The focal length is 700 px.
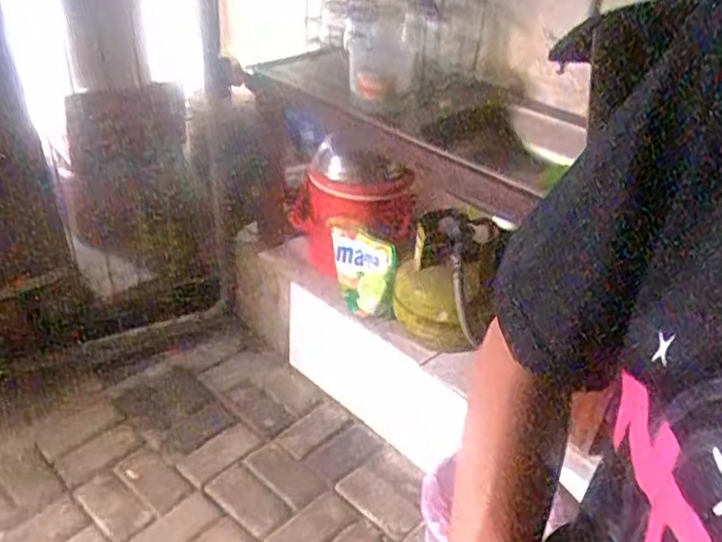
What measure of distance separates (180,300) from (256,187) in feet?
1.509

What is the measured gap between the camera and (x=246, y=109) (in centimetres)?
185.1

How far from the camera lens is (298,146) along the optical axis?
2.143 m

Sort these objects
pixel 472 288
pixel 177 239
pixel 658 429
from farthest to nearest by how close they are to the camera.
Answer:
1. pixel 177 239
2. pixel 472 288
3. pixel 658 429

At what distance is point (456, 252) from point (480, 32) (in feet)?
1.688

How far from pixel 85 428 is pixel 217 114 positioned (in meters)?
0.885

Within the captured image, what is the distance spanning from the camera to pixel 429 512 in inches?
54.84

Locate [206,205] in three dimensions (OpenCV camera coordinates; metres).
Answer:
(-0.497, -0.210, 2.254)

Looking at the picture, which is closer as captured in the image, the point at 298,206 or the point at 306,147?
the point at 298,206

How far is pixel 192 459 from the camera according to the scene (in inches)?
69.71

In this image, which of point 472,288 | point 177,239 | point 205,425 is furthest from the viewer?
point 177,239

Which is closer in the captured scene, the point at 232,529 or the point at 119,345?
the point at 232,529

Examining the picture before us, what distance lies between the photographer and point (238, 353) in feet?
6.525

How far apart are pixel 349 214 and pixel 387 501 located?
699 mm

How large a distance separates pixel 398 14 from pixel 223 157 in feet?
1.992

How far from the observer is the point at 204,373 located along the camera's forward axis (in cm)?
197.7

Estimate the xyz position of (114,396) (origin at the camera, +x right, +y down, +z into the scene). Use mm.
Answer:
(-669, 340, 1903)

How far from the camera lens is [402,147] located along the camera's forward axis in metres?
1.625

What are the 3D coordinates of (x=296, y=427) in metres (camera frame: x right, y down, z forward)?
(-0.171, 0.415, 1.861)

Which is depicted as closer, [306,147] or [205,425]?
[205,425]

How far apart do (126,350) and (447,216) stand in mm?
985

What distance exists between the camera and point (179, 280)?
2.214 metres

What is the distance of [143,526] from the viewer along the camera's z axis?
1.606m
